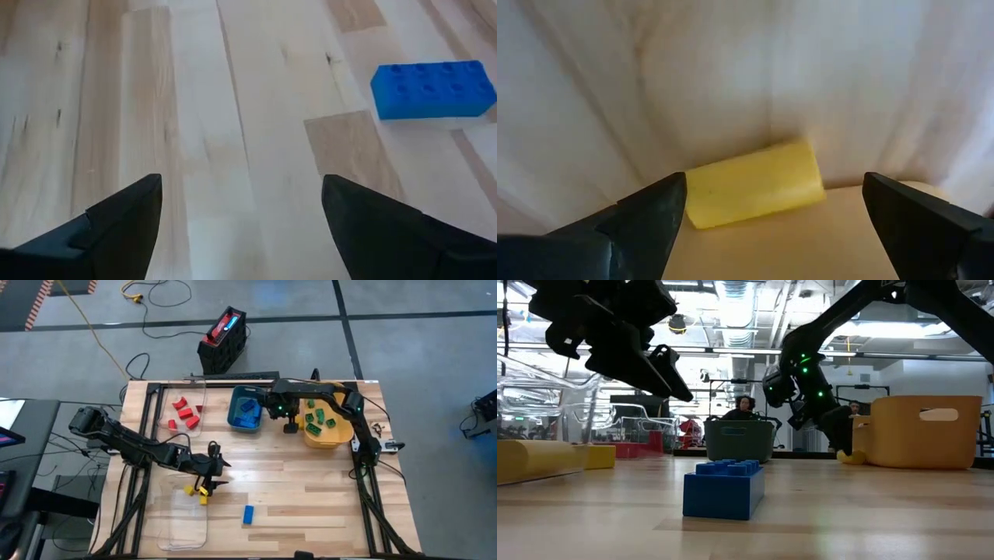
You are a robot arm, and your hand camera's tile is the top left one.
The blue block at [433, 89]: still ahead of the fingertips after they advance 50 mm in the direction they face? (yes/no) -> Yes
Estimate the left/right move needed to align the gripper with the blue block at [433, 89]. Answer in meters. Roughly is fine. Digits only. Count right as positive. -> +0.13
